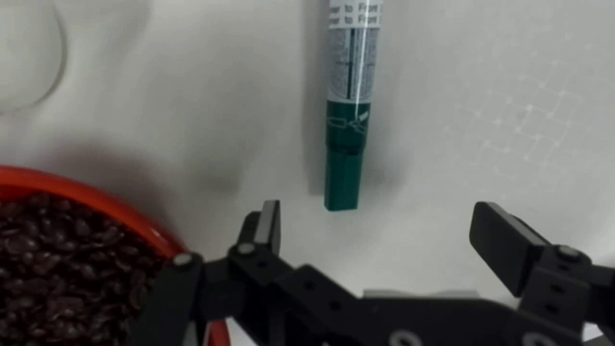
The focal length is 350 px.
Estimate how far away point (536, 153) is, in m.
0.18
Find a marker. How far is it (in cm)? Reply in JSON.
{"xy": [355, 15], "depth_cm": 14.1}
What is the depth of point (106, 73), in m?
0.17
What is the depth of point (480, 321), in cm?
8.9
